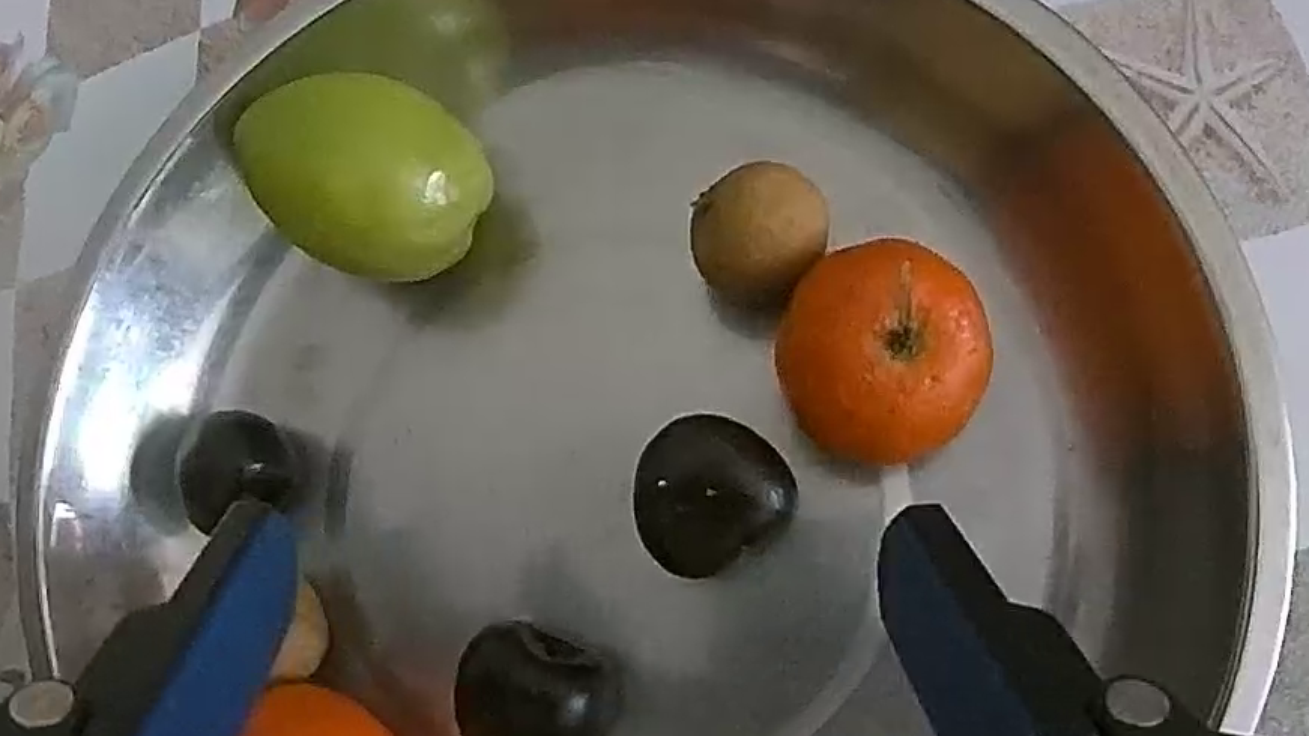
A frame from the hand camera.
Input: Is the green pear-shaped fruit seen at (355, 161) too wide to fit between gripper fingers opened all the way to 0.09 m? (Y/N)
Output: N
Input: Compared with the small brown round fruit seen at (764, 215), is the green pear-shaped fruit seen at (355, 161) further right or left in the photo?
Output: left
